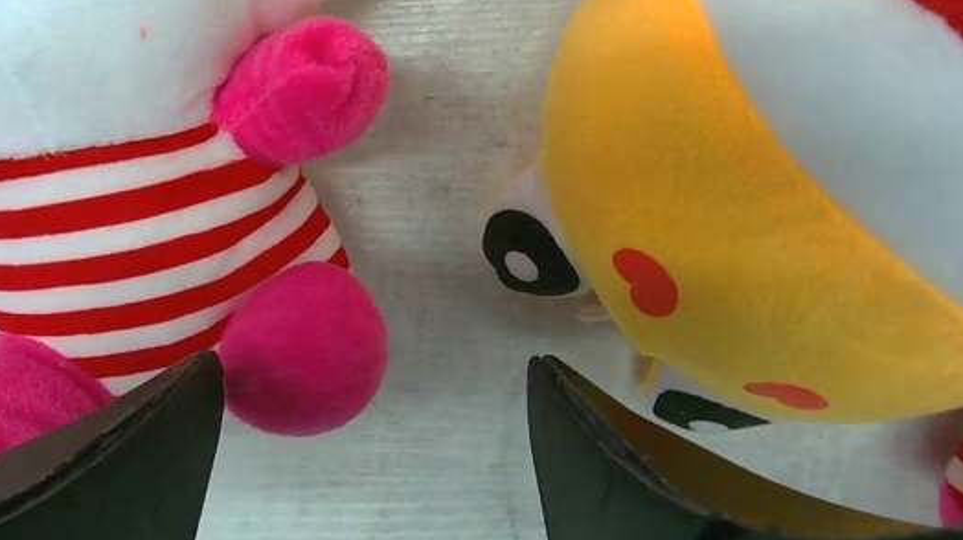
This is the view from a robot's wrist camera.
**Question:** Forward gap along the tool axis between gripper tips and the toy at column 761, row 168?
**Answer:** 0.009 m.

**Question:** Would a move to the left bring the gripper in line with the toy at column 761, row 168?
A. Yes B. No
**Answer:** B. No

